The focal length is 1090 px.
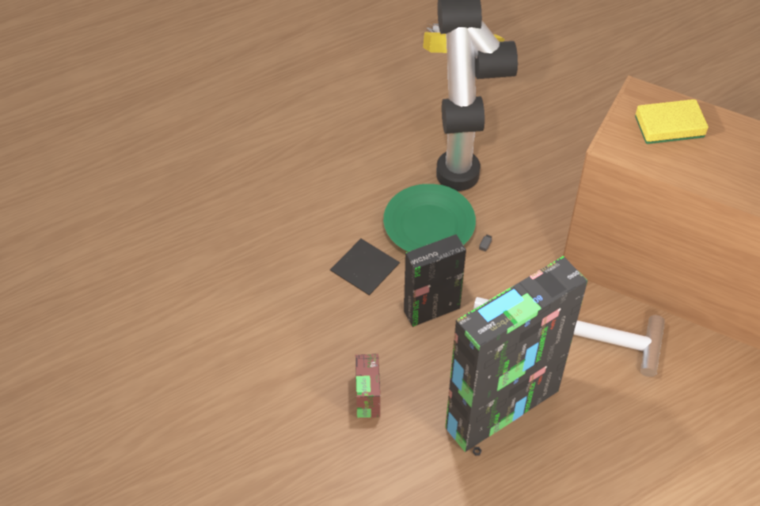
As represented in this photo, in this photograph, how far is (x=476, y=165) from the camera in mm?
2075

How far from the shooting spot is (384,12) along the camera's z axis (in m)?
2.387

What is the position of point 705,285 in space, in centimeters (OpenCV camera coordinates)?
(54.3, 5.3, 181.5)

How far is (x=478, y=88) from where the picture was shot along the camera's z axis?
2.247m

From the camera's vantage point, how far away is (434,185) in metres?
2.063

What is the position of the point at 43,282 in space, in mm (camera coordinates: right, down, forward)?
(-605, 53, 1956)

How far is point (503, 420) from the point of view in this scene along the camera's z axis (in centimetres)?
175.9

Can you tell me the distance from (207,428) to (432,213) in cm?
58.6

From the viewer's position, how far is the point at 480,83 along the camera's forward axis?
7.401ft

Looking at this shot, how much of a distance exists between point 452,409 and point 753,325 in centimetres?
54.3

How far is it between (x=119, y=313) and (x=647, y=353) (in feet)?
3.002

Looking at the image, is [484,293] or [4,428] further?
[484,293]

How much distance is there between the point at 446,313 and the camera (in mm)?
1912

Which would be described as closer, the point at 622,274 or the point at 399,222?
the point at 622,274

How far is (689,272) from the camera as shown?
1811 millimetres

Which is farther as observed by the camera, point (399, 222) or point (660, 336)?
point (399, 222)

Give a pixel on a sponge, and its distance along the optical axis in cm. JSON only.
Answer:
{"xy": [671, 122], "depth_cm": 172.6}

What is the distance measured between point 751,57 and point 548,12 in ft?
1.444
